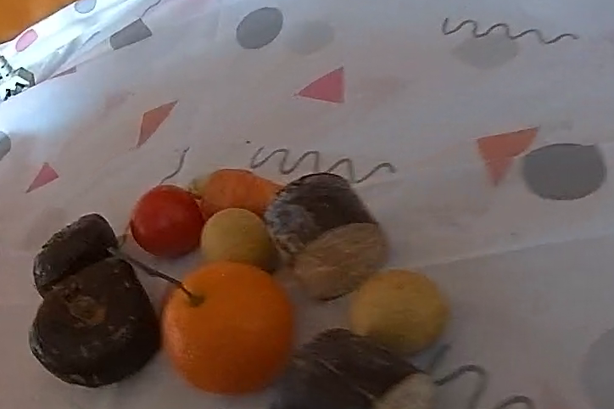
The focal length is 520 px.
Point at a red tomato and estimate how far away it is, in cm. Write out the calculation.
Position in the image: (167, 218)
Edges: (159, 255), (174, 185)
Apparent span = sqrt((174 - 159)**2 + (255 - 185)**2) = 72 px
Actual span ~ 2.8 cm
Distance from the camera = focal length * actual span / apparent span = 520 * 2.8 / 72 = 20.2 cm
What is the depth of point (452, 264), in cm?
16.4
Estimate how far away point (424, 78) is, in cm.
22.0
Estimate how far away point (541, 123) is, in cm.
18.7
